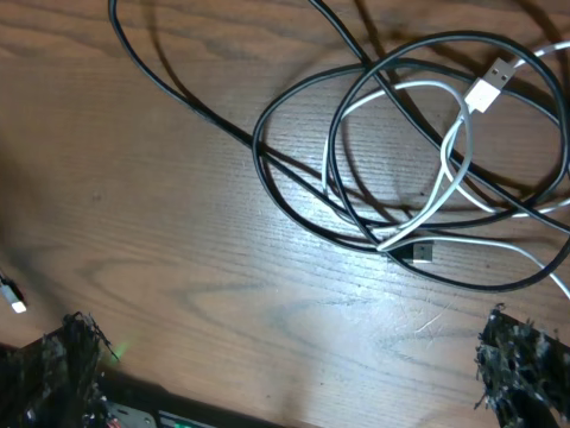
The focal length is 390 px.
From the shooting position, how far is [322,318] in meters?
0.333

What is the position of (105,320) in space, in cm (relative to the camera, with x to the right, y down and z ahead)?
(-20.2, 11.9, 42.8)

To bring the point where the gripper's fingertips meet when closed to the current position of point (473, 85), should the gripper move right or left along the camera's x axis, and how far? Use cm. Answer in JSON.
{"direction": "right", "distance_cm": 10.2}

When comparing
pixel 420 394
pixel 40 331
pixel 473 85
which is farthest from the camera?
pixel 40 331

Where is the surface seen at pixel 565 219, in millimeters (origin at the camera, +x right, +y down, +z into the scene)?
(172, 3, 236)

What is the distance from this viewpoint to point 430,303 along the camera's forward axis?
11.61 inches

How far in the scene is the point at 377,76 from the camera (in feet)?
0.720

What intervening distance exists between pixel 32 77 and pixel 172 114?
0.124 m

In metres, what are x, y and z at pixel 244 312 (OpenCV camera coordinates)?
(-0.038, 0.091, 0.358)

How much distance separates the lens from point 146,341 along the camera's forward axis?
0.426 metres

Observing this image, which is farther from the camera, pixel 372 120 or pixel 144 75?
pixel 144 75

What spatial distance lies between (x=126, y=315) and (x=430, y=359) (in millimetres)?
307

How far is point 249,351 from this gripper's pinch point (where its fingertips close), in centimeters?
30.8

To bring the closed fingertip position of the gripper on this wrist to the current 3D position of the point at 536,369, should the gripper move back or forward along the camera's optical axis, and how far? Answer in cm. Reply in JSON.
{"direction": "back", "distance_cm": 1.9}

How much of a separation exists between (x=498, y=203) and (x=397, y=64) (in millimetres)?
109

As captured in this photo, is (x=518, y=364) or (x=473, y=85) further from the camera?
(x=473, y=85)

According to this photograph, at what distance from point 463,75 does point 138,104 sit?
0.719ft

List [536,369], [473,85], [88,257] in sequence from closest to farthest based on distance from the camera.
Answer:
[536,369], [473,85], [88,257]

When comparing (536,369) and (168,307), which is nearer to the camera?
(536,369)

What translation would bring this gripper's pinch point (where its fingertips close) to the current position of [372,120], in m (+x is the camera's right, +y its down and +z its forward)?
(0.056, -0.093, 0.147)

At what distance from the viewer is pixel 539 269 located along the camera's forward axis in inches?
10.12

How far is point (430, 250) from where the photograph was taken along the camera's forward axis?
267 mm

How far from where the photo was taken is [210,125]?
275 mm

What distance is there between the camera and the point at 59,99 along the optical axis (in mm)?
301

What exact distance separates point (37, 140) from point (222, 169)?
17.6 cm

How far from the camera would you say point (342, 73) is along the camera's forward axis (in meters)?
0.229

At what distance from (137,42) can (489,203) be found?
257 mm
